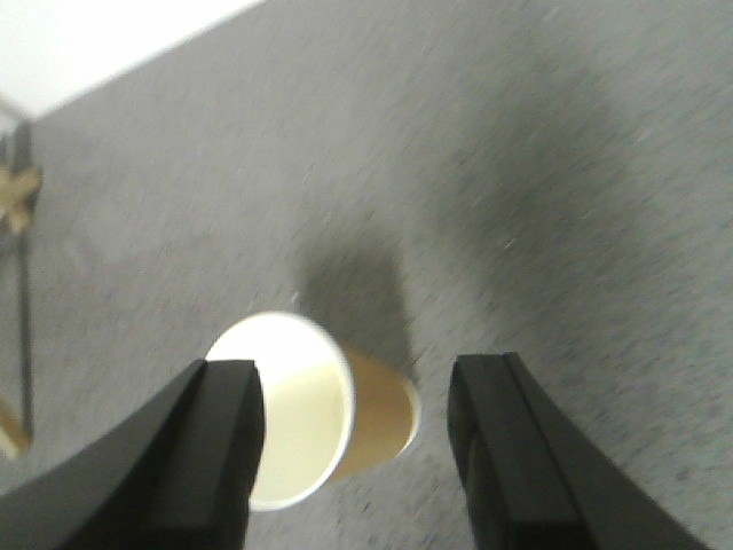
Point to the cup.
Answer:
[310,406]

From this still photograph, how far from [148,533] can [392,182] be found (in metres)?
0.369

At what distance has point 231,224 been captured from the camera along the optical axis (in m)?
0.480

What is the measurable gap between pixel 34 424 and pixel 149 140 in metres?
0.284

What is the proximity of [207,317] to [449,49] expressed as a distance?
0.285 meters

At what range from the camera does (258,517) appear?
392 mm

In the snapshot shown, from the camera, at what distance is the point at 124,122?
588mm

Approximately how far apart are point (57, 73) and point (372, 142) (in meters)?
0.371

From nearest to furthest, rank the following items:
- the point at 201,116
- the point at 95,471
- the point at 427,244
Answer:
the point at 95,471, the point at 427,244, the point at 201,116

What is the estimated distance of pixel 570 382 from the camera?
0.330 metres

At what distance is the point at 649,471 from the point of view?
301mm

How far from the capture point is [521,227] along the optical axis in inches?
14.56

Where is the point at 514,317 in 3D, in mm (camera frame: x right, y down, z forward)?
(100, 41, 354)

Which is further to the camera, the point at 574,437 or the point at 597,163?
the point at 597,163

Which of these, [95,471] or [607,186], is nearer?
[95,471]

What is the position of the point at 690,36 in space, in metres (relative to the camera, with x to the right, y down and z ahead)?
(0.211, -0.137, 0.359)

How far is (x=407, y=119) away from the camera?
0.434 meters

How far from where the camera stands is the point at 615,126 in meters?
0.363
